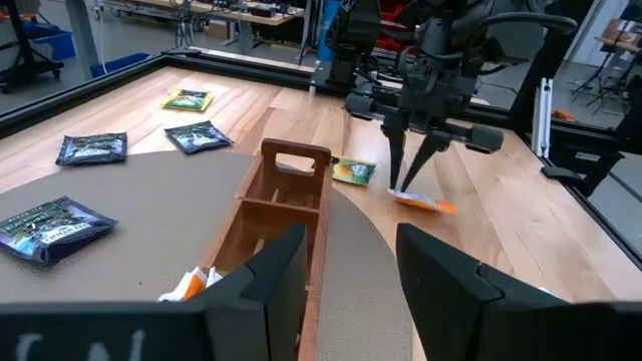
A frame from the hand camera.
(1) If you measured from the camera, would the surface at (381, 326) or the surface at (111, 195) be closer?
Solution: The nearer one is the surface at (381, 326).
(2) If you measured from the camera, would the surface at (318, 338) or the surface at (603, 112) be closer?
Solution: The nearer one is the surface at (318, 338).
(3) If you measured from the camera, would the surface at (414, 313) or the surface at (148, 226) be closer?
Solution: The nearer one is the surface at (414, 313).
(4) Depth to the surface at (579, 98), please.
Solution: Maybe 3793 millimetres.
